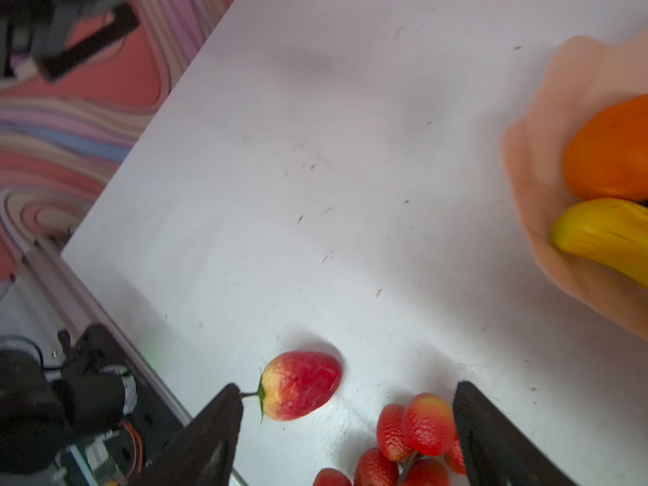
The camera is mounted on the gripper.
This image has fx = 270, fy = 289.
In the tool frame, the red-yellow strawberry near (428, 419) is offset from the fingertips by 0.06 metres to the right, 0.11 metres down and 0.06 metres forward.
Ignoring sideways offset, the small orange near (636, 154) is ahead of the fingertips along the gripper's pointing direction by 0.13 metres.
From the hand's current position, the small orange near (636, 154) is to the right.
From the hand camera's perspective, the small orange near (636, 154) is offset from the gripper centerline by 0.05 metres up.
